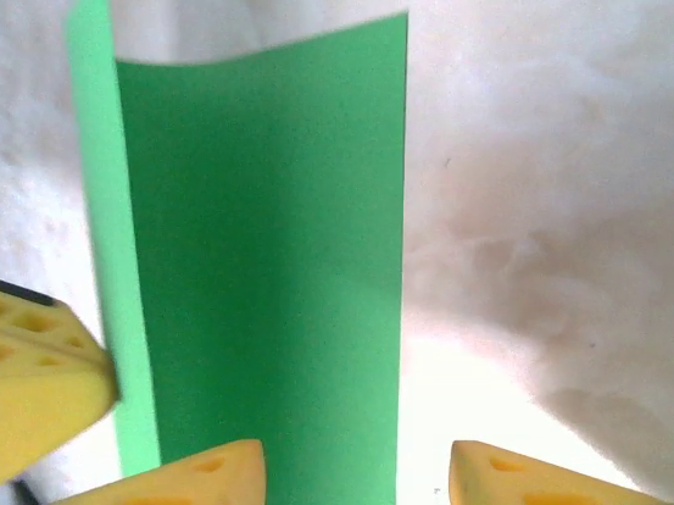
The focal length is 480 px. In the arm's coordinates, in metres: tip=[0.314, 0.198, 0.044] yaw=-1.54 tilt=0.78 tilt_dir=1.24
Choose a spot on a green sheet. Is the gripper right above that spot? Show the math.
Green sheet: pixel (248, 234)
Going straight down, the gripper lands at: (453, 405)
Gap right in the image: about -0.074 m
Gap up in the image: about 0.038 m
Image right, in the arm's axes = (cos(yaw), sin(yaw)) = (cos(-1.54), sin(-1.54)) = (0.031, -1.000)
Image up, in the arm's axes = (-sin(yaw), cos(yaw)) = (1.000, 0.031)
Move = gap right * image right + gap up * image up = -0.074 * (0.031, -1.000) + 0.038 * (1.000, 0.031) = (0.036, 0.075) m
New position = tip + move = (0.314, 0.198) + (0.036, 0.075) = (0.350, 0.273) m
Length of the move = sqrt(0.036^2 + 0.075^2) = 0.083 m
Lined up (within 0.02 m)? 0.083 >= 0.02, so no
